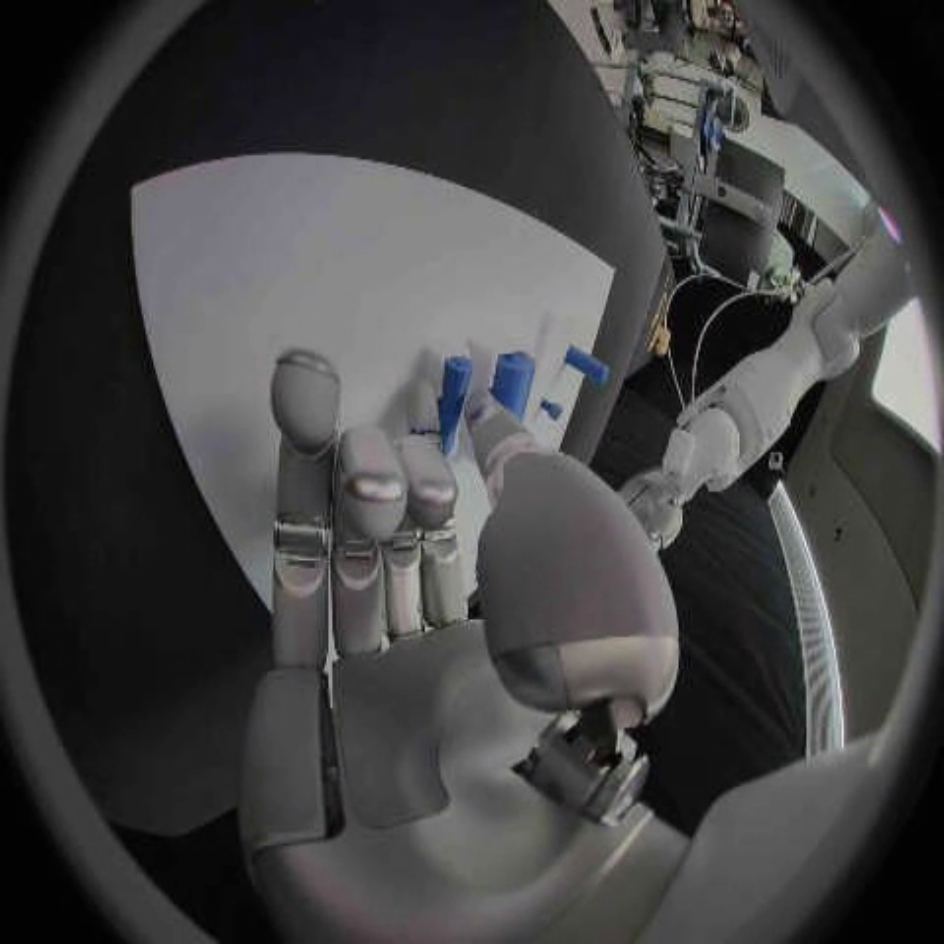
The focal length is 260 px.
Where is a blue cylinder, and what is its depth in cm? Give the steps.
Position in the image: (512, 378)
Edges: (492, 379), (529, 386)
Size in pixels = √((529 − 492)² + (386 − 379)²) = 38 px
Physical size ≈ 2.2 cm
Distance from the camera = focal length × physical size ÷ size in pixels = 260 × 2.2 ÷ 38 = 15.1 cm
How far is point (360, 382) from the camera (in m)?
0.112
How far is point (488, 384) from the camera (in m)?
0.179
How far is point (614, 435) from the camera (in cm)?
167.8
